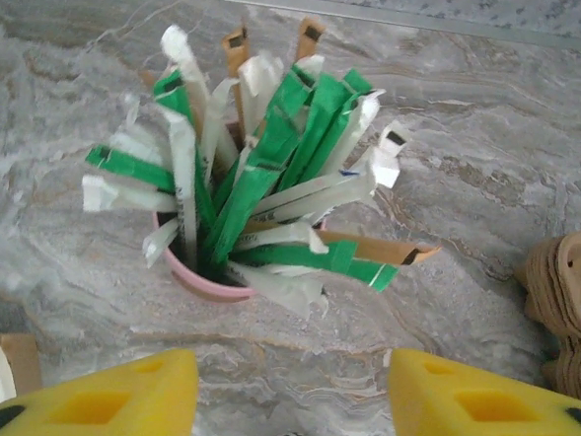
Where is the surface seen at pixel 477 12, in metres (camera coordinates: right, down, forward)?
(0.266, -0.292, 0.551)

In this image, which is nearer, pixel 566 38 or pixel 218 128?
pixel 218 128

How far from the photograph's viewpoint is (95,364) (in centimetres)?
32.0

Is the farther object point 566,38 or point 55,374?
point 566,38

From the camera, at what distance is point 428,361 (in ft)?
0.265

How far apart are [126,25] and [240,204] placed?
1.105 feet

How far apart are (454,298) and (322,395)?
0.180 metres

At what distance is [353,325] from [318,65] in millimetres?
269

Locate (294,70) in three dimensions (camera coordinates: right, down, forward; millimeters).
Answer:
(2, -69, 181)

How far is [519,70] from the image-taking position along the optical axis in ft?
1.792

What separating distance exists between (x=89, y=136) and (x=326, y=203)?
27.6cm

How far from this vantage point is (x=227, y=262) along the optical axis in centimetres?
22.9

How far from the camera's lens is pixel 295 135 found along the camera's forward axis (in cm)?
19.6

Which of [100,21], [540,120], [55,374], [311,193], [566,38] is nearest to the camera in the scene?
[311,193]

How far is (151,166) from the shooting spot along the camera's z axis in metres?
0.177

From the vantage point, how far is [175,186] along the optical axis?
0.196 metres

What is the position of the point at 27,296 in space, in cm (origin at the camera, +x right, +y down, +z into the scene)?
(-22.3, 6.6, 32.1)

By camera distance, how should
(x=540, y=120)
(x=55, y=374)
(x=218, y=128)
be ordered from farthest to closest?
(x=540, y=120) → (x=55, y=374) → (x=218, y=128)

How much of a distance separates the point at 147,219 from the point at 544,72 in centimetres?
57.8

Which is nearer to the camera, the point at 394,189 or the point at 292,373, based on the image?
the point at 292,373

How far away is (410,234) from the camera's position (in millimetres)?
430

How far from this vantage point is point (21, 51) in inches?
14.81

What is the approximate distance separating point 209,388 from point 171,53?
27.9 cm
